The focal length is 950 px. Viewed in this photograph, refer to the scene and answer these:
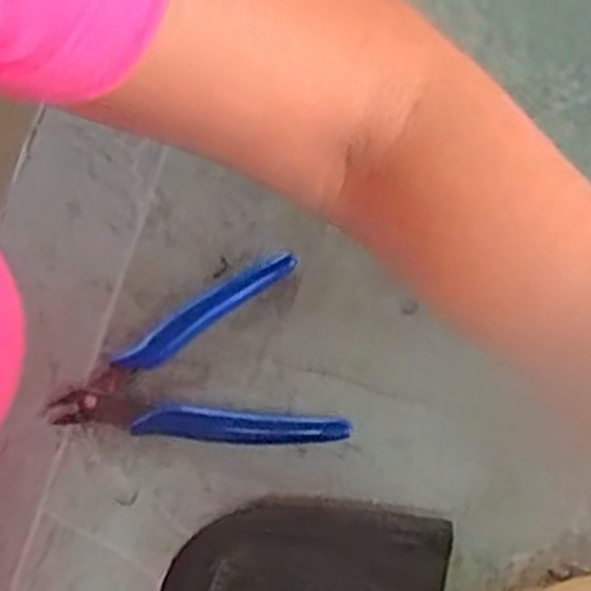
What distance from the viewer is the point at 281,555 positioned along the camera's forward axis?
36.2cm

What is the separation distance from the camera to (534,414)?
400 mm

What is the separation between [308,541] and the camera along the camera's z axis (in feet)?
1.192

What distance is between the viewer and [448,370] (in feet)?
1.351

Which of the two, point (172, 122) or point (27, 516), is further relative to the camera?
point (27, 516)

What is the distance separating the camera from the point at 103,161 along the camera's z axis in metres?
0.448

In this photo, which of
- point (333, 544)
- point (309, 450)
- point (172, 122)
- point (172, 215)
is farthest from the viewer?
point (172, 215)

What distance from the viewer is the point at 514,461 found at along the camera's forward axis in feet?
1.298

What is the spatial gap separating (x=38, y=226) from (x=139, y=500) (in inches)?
5.24

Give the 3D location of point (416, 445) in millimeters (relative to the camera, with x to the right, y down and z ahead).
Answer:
(51, 63, 401)

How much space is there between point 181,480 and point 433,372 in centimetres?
11.7

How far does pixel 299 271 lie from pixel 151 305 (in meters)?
0.068

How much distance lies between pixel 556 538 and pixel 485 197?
0.160 m

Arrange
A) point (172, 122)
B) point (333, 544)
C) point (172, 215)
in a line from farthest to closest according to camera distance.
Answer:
point (172, 215) > point (333, 544) > point (172, 122)

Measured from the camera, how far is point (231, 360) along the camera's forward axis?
419 millimetres

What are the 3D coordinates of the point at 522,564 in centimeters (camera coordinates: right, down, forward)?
(9.3, 11.0, 38.6)

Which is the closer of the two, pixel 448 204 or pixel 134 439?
pixel 448 204

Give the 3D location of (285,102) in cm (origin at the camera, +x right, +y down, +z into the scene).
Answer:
(-0.3, -5.5, 28.5)

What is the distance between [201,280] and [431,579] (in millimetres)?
166

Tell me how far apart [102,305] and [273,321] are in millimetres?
76

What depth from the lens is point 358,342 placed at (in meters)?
0.419

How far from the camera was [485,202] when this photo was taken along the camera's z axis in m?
0.311
